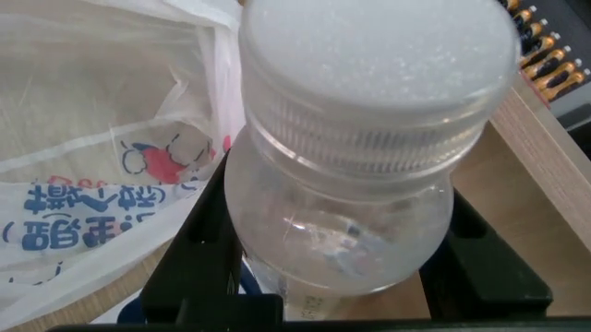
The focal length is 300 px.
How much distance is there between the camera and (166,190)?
0.951ft

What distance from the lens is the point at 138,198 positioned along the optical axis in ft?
0.887

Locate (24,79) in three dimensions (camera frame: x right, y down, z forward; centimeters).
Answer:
(-21.2, -6.6, 23.6)

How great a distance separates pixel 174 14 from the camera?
257 millimetres

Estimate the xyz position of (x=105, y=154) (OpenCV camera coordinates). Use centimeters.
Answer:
(-17.0, -0.8, 26.9)

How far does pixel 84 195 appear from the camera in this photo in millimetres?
244

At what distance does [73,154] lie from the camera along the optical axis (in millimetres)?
250

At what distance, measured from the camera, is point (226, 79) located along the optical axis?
26.3cm

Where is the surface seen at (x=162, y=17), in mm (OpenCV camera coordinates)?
(-114, -126, 259)

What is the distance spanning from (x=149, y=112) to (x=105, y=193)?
92 millimetres

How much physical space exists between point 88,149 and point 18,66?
0.256ft

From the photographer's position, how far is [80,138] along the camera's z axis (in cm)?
25.6

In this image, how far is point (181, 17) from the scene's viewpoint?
257mm

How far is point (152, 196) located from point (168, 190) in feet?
0.052

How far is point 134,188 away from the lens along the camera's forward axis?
270 millimetres

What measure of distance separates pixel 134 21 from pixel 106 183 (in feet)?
0.500
